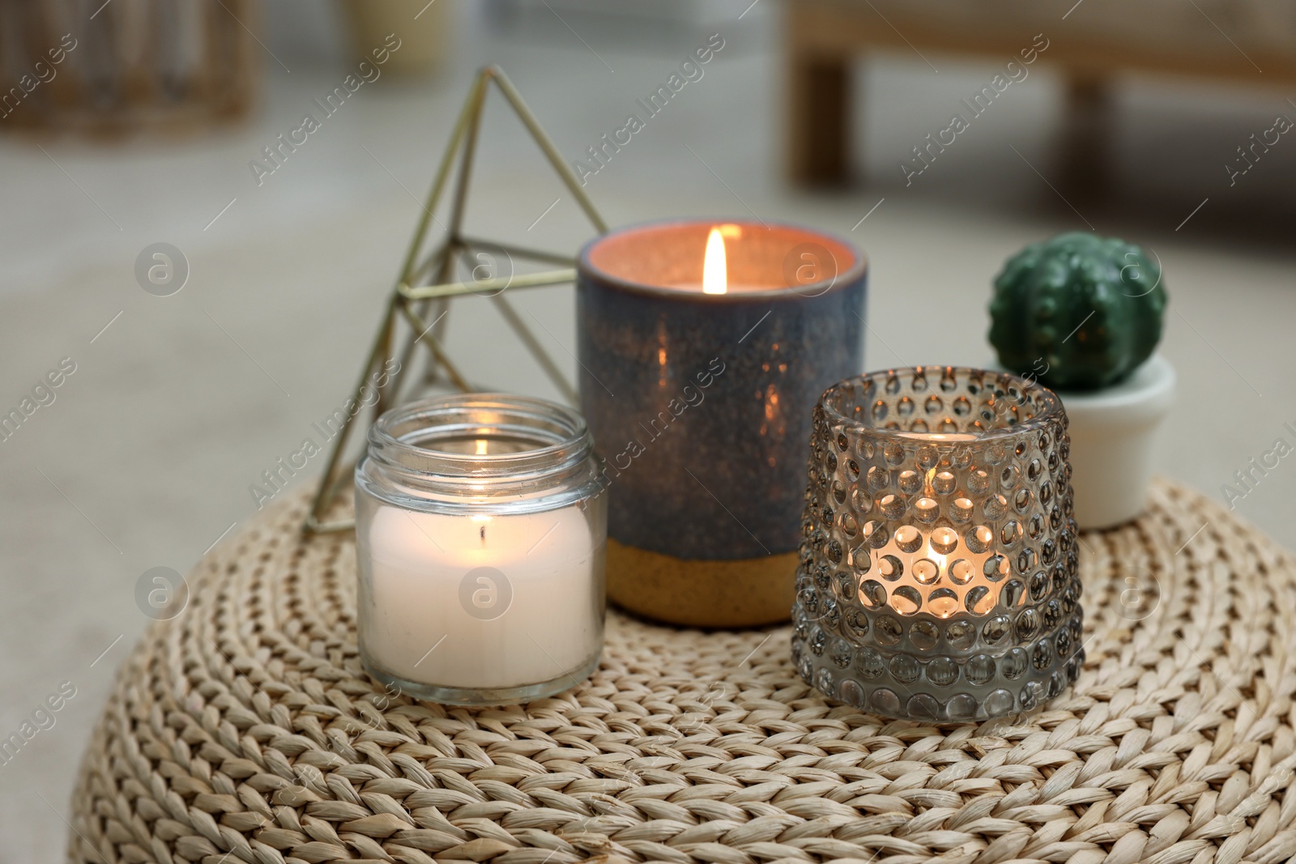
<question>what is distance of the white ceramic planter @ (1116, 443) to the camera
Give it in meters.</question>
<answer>~0.667 meters.</answer>
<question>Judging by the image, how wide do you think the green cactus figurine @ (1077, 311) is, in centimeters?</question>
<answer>~5.6 centimeters.</answer>
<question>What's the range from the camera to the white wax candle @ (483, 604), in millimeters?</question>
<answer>~558 millimeters.</answer>
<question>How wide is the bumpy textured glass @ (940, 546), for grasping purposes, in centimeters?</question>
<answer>~7.2 centimeters.</answer>
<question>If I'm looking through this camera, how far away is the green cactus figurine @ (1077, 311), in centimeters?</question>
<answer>~65.2 centimeters.</answer>
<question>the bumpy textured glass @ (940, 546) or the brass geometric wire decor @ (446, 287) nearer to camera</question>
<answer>The bumpy textured glass.</answer>
